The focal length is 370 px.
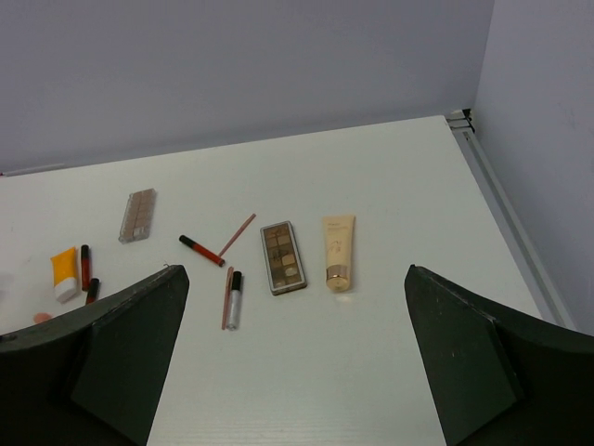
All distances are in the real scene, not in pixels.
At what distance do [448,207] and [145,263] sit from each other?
19.72 inches

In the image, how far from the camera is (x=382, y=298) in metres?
0.487

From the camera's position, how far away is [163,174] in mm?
773

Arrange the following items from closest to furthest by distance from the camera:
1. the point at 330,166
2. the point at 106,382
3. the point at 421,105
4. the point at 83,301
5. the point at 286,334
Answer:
the point at 106,382 < the point at 286,334 < the point at 83,301 < the point at 330,166 < the point at 421,105

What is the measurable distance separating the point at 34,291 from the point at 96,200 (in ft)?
0.714

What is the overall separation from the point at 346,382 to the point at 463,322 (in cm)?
36.3

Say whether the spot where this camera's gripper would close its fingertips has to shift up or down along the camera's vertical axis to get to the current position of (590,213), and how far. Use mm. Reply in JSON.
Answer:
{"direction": "up", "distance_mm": 31}

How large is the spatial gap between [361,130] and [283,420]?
55.8 cm

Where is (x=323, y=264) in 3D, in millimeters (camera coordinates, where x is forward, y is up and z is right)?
(541, -63, 44)

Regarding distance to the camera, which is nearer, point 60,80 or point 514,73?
point 514,73

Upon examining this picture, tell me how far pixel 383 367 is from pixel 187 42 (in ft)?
2.089

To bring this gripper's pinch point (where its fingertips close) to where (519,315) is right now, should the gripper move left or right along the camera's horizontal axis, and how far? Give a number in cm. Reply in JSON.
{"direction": "right", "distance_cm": 5.6}

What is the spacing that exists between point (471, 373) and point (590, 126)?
467 mm

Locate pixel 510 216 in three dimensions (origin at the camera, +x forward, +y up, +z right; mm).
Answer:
(564, 7, 336)

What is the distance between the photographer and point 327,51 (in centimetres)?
68.3

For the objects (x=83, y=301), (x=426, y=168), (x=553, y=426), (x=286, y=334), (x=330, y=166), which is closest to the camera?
(x=553, y=426)

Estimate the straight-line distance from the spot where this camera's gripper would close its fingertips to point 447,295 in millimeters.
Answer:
62

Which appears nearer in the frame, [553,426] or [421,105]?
[553,426]

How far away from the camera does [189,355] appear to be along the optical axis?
481mm

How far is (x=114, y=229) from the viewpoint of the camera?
0.682 metres

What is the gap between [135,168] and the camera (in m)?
0.809

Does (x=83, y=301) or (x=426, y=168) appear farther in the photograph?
(x=426, y=168)

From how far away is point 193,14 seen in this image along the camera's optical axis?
637mm

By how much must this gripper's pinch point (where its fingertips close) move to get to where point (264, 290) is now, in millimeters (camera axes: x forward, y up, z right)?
(380, -78, -43)

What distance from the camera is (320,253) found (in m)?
0.558

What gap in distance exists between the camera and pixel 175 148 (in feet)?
2.814

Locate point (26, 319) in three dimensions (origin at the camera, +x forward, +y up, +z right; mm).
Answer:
(572, -154, -423)
